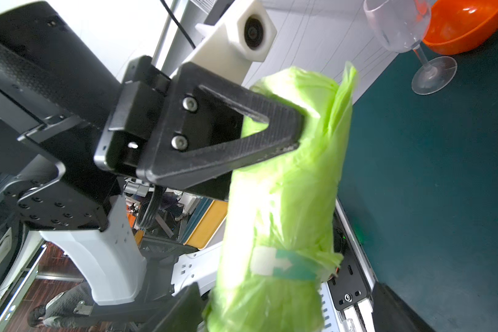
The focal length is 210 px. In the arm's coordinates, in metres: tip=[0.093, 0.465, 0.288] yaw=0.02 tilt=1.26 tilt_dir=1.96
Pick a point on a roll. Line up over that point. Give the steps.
Roll: pixel (284, 208)
Going straight down, the gripper lands at: (454, 329)
Gap right in the image ~ 0.021 m, ignoring height (the point only appears left of the landing spot because of the viewpoint)
Gap up in the image ~ 0.030 m
Image right, in the arm's axes = (cos(yaw), sin(yaw)) = (cos(0.02), sin(0.02)) = (1.000, 0.020)
Image up, in the arm's axes = (-sin(yaw), cos(yaw)) = (-0.020, 1.000)
Move = gap right * image right + gap up * image up = 0.021 * (1.000, 0.020) + 0.030 * (-0.020, 1.000) = (0.020, 0.030) m
New position = tip + move = (0.093, 0.465) + (0.020, 0.030) = (0.113, 0.495) m
Length of the move = sqrt(0.020**2 + 0.030**2) = 0.036 m
Lined up before the move (within 0.02 m)? 0.036 >= 0.02, so no
